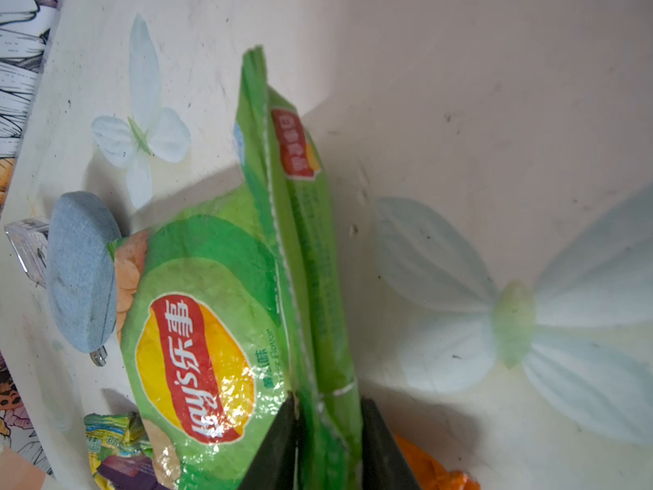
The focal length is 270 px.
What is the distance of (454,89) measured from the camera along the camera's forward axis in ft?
0.325

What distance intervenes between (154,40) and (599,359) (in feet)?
0.845

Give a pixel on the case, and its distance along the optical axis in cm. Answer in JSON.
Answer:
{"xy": [79, 276], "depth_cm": 21.1}

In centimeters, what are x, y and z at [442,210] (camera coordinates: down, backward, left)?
(-1.2, -10.7, -4.5)

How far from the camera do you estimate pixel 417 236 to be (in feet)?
0.371

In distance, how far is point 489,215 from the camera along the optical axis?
10.0cm

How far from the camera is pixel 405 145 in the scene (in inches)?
4.33

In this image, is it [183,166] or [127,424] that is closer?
[183,166]

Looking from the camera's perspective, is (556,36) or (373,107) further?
(373,107)

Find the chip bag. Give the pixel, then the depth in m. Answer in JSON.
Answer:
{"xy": [206, 339], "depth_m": 0.122}

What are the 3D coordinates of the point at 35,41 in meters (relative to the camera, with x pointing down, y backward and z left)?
(-0.177, -0.267, 0.270)

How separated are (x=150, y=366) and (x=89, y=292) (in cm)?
12.4

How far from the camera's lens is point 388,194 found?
0.117 meters

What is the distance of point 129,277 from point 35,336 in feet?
1.535

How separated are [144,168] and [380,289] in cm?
18.5

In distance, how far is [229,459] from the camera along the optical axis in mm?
126

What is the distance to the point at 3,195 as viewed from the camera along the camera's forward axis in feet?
1.364

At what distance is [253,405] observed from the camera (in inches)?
4.45
